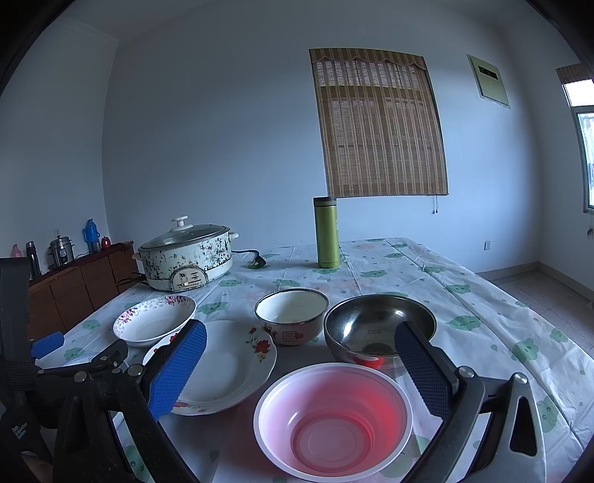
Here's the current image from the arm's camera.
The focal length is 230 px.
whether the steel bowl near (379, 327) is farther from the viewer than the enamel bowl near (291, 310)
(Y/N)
N
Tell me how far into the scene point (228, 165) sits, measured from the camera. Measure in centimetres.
roughly 182.3 centimetres
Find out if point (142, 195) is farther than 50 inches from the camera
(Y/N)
Y
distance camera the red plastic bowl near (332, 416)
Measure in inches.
roughly 6.9 inches
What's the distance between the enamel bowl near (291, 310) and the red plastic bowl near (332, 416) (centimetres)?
roughly 20.7 centimetres
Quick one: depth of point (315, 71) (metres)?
roughly 1.586 metres
